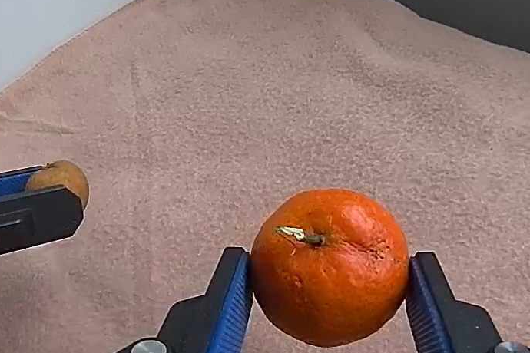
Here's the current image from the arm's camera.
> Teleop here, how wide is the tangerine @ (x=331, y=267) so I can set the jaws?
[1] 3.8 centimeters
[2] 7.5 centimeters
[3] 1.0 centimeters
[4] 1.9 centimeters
[1] 3.8 centimeters
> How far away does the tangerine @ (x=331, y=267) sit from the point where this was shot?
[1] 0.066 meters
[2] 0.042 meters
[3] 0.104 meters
[3] 0.104 meters
